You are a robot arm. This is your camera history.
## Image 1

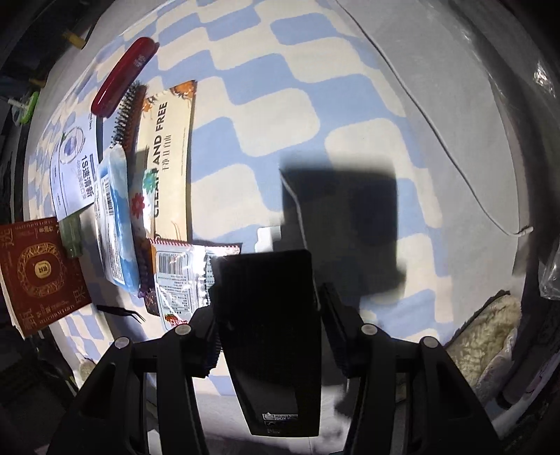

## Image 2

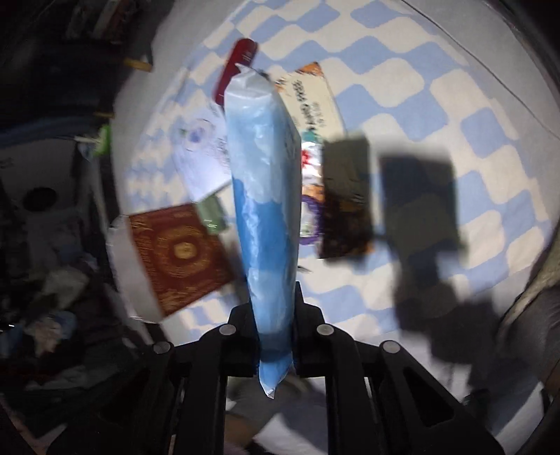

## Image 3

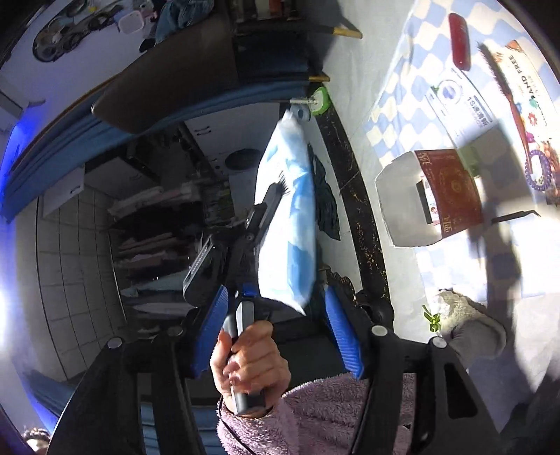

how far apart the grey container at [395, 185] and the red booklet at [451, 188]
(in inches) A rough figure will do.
5 inches

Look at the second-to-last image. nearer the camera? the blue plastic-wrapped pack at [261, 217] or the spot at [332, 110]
The blue plastic-wrapped pack at [261, 217]

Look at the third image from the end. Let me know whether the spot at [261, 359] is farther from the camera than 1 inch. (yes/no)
Yes

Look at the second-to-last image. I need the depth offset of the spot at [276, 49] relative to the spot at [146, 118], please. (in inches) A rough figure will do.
-8 inches

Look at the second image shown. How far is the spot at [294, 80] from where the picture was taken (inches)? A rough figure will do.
9 inches

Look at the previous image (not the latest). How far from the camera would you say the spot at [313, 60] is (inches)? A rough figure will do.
8 inches

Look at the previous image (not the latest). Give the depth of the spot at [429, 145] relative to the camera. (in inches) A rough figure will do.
7 inches

